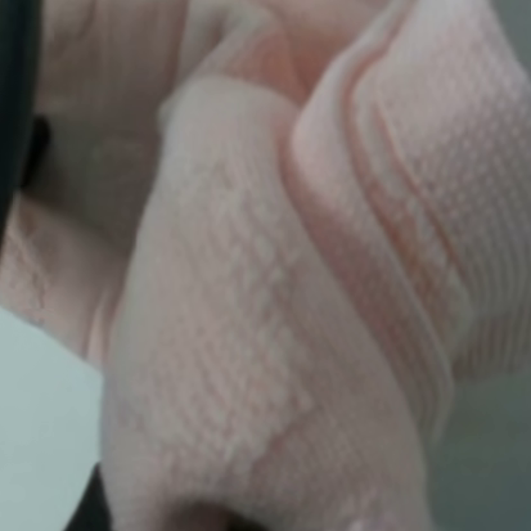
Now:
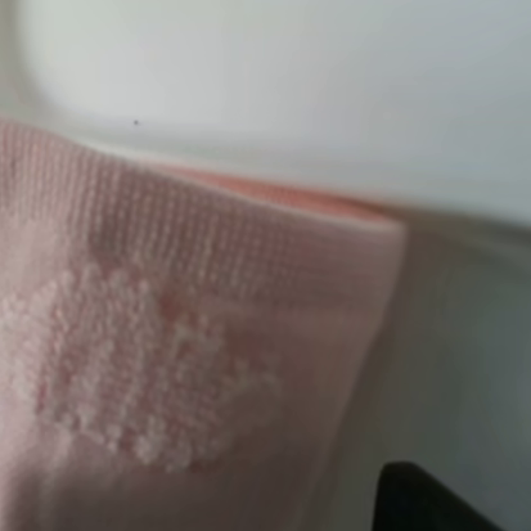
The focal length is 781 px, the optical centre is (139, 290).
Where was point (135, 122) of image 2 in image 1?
out of view
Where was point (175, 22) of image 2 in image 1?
out of view
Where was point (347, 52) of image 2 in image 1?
out of view
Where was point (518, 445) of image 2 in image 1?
out of view
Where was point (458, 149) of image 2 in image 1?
out of view
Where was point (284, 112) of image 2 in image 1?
out of view
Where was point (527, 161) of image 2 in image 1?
out of view
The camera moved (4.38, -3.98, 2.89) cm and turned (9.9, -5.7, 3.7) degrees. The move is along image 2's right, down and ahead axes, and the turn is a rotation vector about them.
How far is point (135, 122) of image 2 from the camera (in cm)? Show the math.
Match in image 1: out of view, so can't triangulate
Depth by eye ≈ 16.3 cm
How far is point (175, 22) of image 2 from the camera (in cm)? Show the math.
Match in image 1: out of view, so can't triangulate
Depth by eye ≈ 15.5 cm
